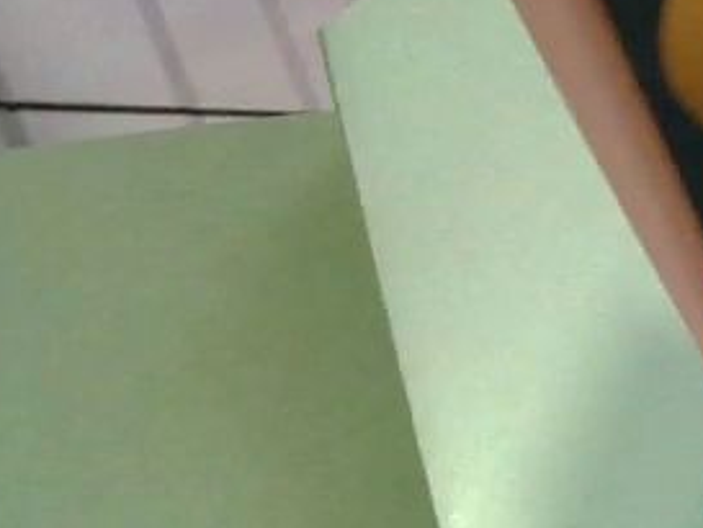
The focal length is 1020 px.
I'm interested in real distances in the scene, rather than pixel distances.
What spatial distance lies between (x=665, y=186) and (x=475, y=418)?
634mm

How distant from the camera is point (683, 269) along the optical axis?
70.8cm

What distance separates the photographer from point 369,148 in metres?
0.100

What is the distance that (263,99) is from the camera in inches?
20.39

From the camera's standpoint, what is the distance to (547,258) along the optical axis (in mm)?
117

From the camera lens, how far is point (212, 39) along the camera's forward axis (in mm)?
503

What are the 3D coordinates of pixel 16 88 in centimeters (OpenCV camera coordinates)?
(-11.7, -6.3, 38.8)

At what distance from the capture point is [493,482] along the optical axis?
0.120 m

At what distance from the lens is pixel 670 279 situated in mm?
713

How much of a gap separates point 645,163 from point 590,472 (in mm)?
620

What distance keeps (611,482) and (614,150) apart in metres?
0.623

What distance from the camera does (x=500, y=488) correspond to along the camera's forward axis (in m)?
0.121

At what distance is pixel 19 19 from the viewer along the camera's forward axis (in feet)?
1.322

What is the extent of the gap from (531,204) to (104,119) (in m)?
0.329

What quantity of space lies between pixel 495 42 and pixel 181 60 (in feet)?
1.266

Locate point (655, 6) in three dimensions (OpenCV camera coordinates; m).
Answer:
(0.216, -0.185, 0.704)

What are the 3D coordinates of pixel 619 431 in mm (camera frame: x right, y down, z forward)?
(35, 22, 131)

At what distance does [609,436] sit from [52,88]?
0.321 meters
